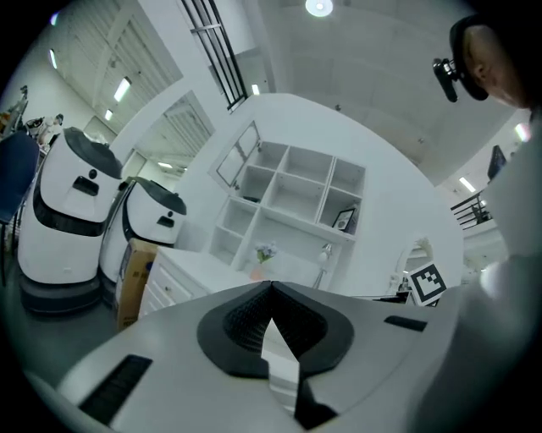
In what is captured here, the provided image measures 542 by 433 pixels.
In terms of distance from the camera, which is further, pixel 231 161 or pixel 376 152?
pixel 376 152

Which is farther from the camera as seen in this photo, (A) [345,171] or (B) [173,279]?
(A) [345,171]

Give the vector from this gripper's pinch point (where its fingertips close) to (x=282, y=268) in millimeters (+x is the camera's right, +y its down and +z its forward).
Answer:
(91, 342, 862)

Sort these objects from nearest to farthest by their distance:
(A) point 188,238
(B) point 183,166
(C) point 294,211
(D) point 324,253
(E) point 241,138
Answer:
1. (D) point 324,253
2. (E) point 241,138
3. (C) point 294,211
4. (A) point 188,238
5. (B) point 183,166

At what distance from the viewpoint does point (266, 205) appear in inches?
37.92

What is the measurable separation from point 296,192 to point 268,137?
34.49 inches

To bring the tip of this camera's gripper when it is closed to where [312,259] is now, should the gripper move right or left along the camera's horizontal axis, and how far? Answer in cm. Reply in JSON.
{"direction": "right", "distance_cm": 32.4}

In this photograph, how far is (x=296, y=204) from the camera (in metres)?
1.10

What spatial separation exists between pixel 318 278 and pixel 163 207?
4.111 feet

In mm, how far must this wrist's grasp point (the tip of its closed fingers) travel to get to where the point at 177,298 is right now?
622

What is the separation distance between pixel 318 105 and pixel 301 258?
2.23 meters

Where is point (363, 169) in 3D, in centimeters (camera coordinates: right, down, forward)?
(76.3, -40.1, 86.9)

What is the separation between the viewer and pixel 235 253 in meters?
1.07

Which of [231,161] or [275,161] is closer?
[231,161]

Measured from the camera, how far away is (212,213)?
1250mm

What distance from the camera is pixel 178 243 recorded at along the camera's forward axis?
1.23 meters

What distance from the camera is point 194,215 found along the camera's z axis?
1294 mm

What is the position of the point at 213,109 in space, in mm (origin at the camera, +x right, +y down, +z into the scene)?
(-857, -1680, 1517)

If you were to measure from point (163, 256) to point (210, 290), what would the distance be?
324mm

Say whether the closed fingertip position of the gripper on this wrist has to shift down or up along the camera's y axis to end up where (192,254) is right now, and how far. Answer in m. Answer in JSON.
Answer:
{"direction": "down", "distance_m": 0.183}

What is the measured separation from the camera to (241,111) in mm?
1817

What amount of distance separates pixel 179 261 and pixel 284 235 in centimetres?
76.0

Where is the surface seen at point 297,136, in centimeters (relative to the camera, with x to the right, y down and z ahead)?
(33.4, -99.1, 136.7)

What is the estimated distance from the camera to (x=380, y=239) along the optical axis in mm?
884

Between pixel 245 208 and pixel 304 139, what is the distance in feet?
3.51

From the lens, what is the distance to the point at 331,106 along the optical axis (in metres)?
2.92

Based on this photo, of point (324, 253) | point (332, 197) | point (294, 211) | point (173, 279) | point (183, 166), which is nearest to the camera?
point (173, 279)
